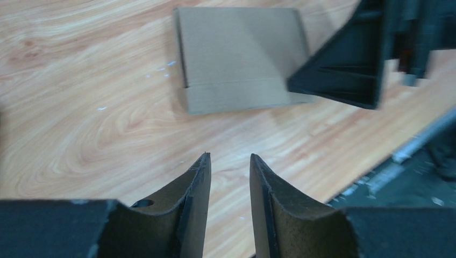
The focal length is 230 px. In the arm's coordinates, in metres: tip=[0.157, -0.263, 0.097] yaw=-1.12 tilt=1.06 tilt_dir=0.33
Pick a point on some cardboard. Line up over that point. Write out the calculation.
Cardboard: pixel (242, 45)
Spot straight below the gripper: (210, 161)
Error right in the image ≈ 0.021 m
Error up in the image ≈ 0.106 m
Image right, in the arm's axes = (cos(yaw), sin(yaw)) = (cos(-1.12), sin(-1.12)) = (0.436, -0.900)
Image up, in the arm's axes = (-sin(yaw), cos(yaw)) = (0.900, 0.436)
Move = error right · image right + error up · image up = 0.021 · (0.436, -0.900) + 0.106 · (0.900, 0.436) = (0.105, 0.027) m
New position = tip + move = (0.157, -0.263) + (0.105, 0.027) = (0.262, -0.236) m
Distance to move = √(0.105² + 0.027²) = 0.108 m
Lined up before moving (within 0.02 m)? 0.108 ≥ 0.02, so no
